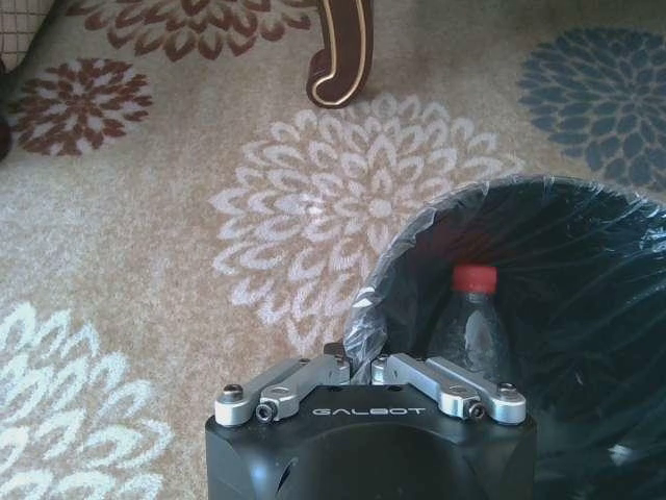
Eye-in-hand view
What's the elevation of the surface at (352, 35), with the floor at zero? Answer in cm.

12.4 centimetres.

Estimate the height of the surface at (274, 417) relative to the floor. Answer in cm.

33.2 centimetres.

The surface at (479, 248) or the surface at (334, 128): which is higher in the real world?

The surface at (479, 248).

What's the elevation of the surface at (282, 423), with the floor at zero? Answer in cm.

33.1 centimetres.

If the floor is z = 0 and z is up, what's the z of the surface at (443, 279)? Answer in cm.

24.1 centimetres.

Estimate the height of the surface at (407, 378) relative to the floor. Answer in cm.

30.8 centimetres.

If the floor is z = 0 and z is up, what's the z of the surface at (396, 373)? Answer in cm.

30.2 centimetres.

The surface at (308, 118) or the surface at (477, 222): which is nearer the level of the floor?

The surface at (308, 118).

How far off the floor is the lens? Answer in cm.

46.8 centimetres.

